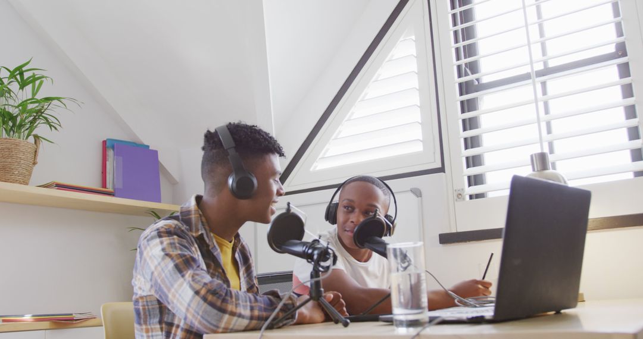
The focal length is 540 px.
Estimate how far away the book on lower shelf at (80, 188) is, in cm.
264.8
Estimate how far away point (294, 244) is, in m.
1.072
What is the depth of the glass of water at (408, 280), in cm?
80.3
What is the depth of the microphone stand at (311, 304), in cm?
97.9
